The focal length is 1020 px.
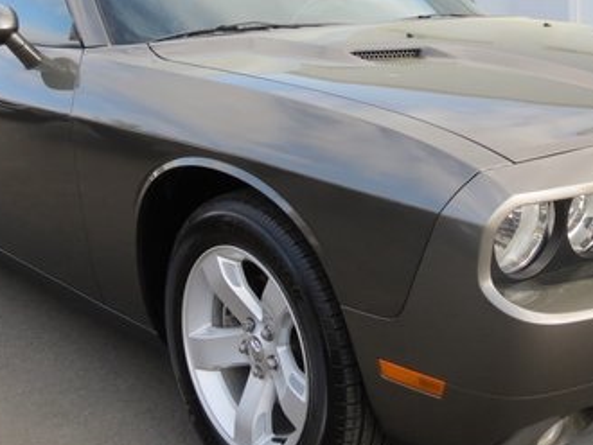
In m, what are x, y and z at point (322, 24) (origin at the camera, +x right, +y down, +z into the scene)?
(0.09, -0.66, 3.35)

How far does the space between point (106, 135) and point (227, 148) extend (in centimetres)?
57

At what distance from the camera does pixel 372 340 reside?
7.08 feet

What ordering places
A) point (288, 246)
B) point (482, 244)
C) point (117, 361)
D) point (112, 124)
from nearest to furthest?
point (482, 244), point (288, 246), point (112, 124), point (117, 361)

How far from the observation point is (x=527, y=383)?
197cm

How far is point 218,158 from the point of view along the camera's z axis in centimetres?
251

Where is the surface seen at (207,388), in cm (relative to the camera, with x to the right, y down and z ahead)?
(-23, 44, 279)

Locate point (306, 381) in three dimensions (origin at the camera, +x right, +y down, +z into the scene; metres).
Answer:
(0.02, 0.37, 2.41)

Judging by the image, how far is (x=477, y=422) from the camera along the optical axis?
2059mm

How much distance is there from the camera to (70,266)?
330cm

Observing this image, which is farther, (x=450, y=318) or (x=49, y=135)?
(x=49, y=135)

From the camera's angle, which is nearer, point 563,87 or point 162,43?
point 563,87

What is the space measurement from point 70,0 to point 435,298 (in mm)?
1826

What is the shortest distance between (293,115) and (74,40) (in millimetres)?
1149

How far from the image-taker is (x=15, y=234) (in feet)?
11.9

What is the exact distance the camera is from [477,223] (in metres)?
1.91

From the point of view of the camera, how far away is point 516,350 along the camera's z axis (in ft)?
6.36

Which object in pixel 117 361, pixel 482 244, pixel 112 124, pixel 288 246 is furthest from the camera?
pixel 117 361

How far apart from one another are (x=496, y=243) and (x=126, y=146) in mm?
1222

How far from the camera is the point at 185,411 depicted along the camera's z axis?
3.06 metres

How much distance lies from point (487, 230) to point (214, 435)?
1.17 m

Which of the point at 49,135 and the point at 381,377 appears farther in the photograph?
the point at 49,135

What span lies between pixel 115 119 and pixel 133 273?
0.44 metres
